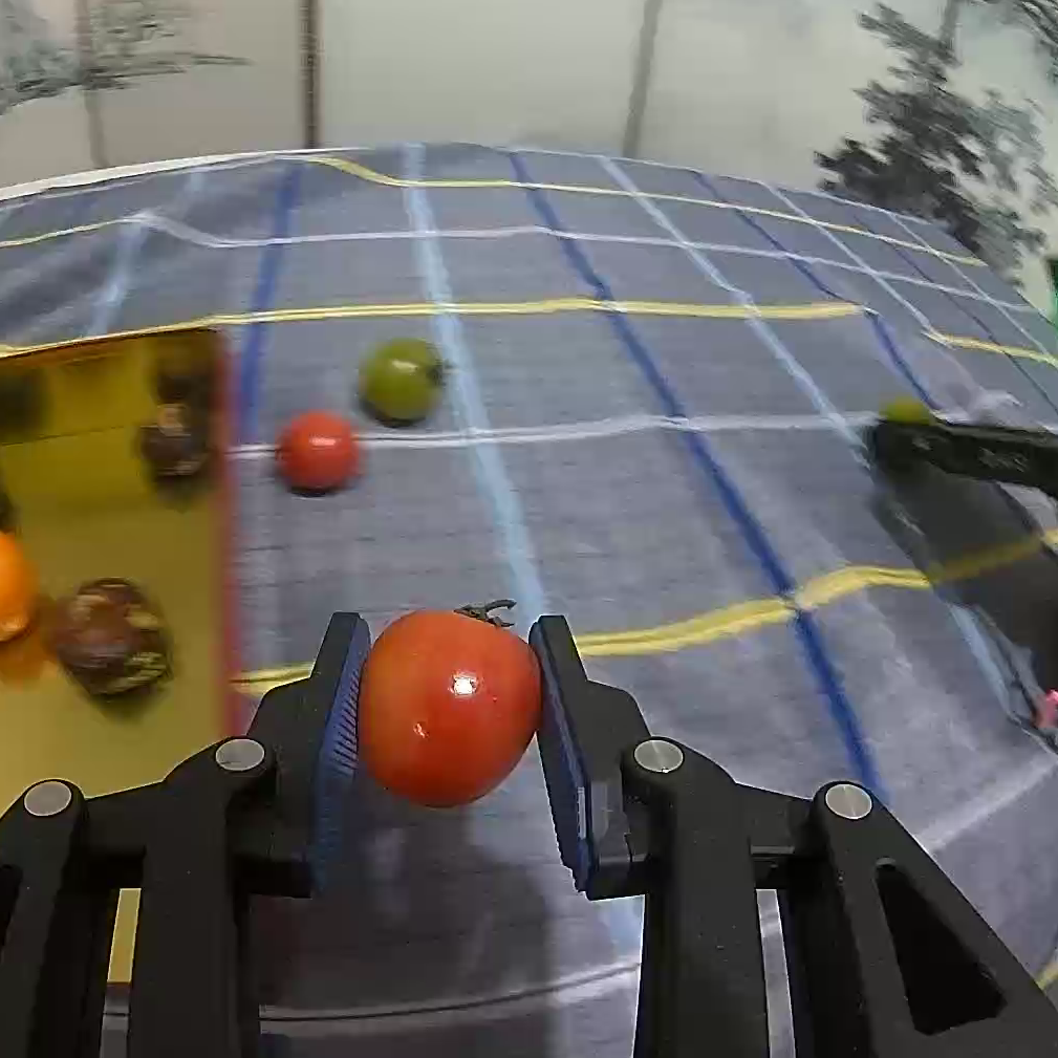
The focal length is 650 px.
gripper opening for the green tomato at pixel (404, 372) (cm):
3.5
